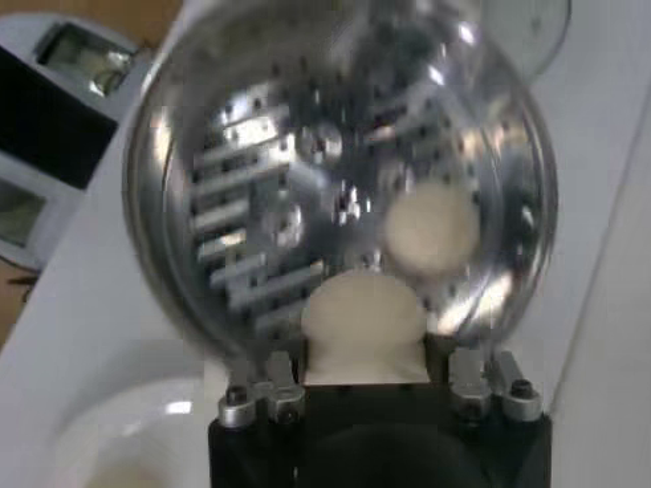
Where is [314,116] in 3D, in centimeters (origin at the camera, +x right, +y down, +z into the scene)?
(-0.8, -10.8, 37.2)

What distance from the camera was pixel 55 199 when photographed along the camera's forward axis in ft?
3.262

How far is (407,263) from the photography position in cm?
34.5

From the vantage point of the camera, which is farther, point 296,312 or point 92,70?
point 92,70

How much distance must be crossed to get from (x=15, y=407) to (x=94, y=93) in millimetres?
832

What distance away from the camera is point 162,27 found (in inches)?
49.38

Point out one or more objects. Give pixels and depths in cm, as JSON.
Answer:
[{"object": "held baozi", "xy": [365, 326], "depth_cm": 22.8}]

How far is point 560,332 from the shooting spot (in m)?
0.523

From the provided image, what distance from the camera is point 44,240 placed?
39.12 inches

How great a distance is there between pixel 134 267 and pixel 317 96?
0.278 metres

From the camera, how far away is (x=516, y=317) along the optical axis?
293 mm

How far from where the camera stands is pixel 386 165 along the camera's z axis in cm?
36.9

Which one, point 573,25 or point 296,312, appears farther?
point 573,25

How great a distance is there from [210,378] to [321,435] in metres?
0.170

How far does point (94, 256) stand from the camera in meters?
0.490

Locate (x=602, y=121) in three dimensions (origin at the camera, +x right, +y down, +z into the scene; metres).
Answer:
(0.375, -0.166, 0.565)

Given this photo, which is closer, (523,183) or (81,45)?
(523,183)

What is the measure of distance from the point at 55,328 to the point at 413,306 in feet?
1.366
